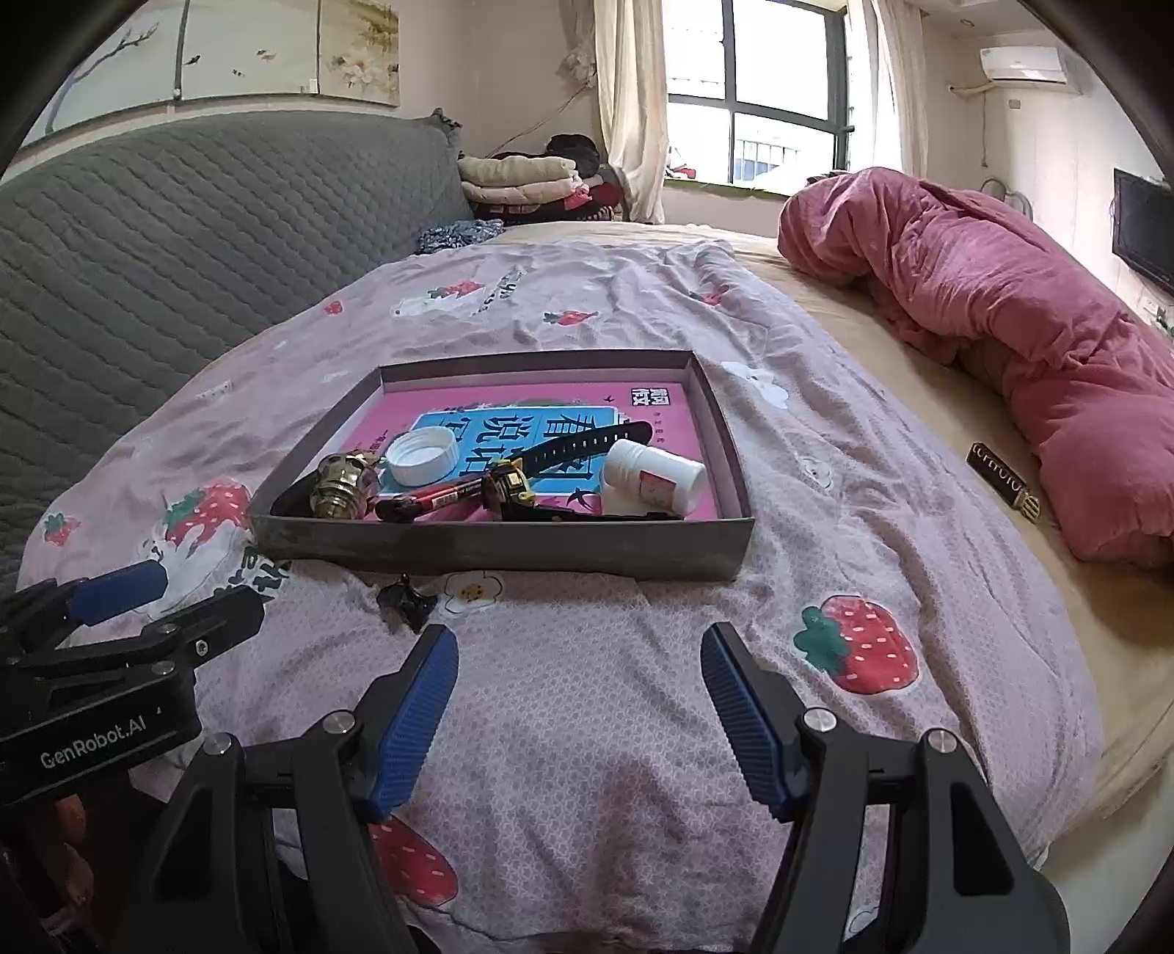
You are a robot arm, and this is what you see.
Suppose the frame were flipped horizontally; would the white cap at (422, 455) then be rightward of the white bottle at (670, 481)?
yes

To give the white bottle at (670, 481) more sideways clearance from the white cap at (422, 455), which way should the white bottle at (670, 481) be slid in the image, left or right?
right

